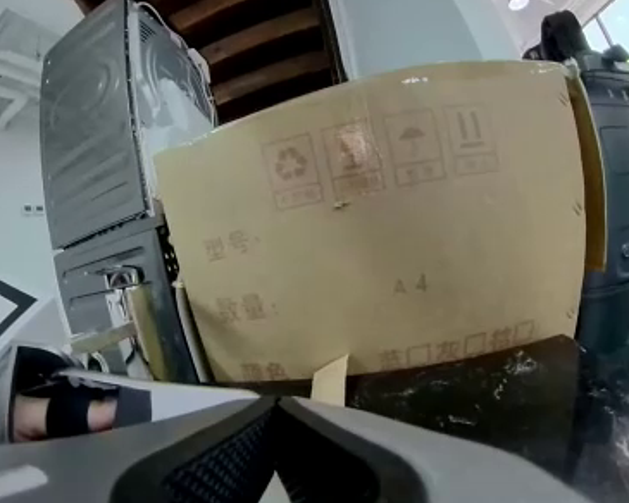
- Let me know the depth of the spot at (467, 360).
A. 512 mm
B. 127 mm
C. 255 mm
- C
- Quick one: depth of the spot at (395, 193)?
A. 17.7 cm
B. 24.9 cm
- B
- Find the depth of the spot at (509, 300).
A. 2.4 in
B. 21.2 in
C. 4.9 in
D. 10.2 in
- D
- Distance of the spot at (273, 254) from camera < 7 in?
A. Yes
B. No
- B
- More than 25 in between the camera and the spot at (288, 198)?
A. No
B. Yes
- A
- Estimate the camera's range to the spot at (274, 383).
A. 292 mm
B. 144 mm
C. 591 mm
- A
